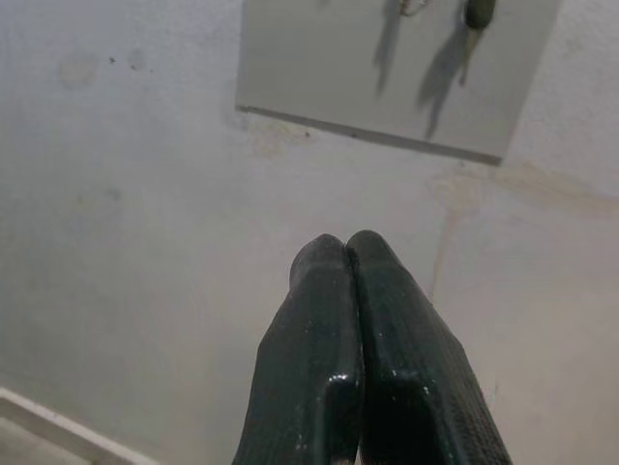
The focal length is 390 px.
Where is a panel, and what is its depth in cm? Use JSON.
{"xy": [330, 69], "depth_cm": 41.1}
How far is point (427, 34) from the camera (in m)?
0.364
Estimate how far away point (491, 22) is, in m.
0.343
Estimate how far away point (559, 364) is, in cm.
44.5
